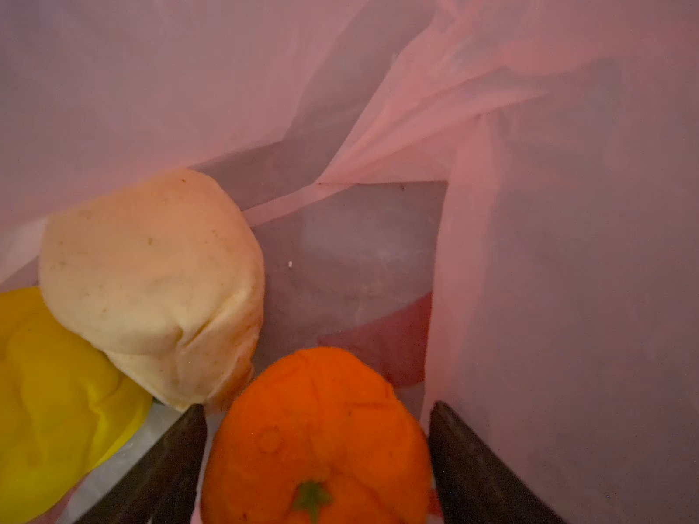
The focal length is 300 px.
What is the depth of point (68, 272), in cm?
8.5
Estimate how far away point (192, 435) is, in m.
0.085
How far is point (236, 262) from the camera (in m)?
0.094
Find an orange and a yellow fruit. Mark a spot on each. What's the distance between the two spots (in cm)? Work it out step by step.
Orange: pixel (316, 449), depth: about 7.8 cm
Yellow fruit: pixel (8, 398), depth: about 8.2 cm
Difference in the image plane: about 8.6 cm
Depth difference = 8.2 - 7.8 = 0.4 cm
Straight-line distance = sqrt(difference in the image plane^2 + depth difference^2) = sqrt(8.6^2 + 0.4^2) = 8.6 cm
